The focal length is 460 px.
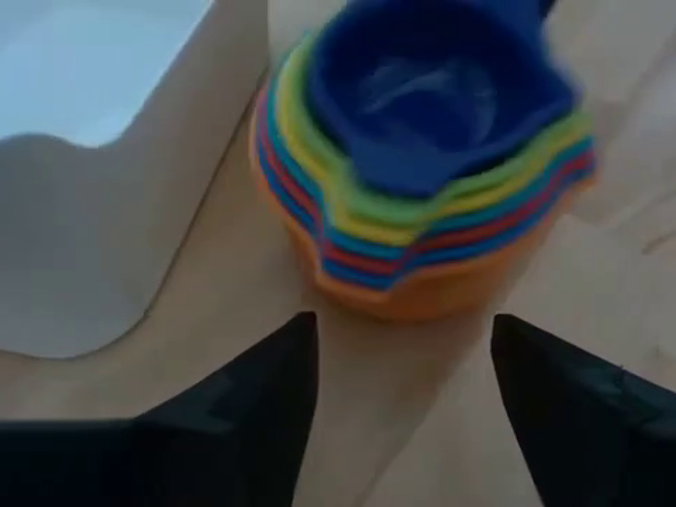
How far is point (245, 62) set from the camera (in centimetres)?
19.7

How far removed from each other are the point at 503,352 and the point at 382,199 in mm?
42

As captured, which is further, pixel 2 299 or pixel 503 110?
pixel 2 299

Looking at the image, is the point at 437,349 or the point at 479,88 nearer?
the point at 479,88

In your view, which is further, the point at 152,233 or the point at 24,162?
the point at 152,233

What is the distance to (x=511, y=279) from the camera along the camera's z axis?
154 millimetres

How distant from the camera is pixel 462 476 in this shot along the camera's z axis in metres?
0.12

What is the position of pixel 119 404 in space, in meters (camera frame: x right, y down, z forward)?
(-0.059, 0.041, 0.128)

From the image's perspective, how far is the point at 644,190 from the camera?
17.9cm

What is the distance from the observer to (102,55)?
214 millimetres

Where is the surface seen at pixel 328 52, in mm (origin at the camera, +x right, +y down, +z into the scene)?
(-2, -49, 113)

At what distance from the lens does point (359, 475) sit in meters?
0.12

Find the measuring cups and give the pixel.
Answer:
(420, 155)

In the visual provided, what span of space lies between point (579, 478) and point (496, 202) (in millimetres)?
58

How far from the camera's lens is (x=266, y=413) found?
0.07m

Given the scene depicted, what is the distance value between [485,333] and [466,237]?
51 millimetres

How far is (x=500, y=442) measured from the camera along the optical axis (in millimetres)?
124

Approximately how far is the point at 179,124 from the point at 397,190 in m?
0.09
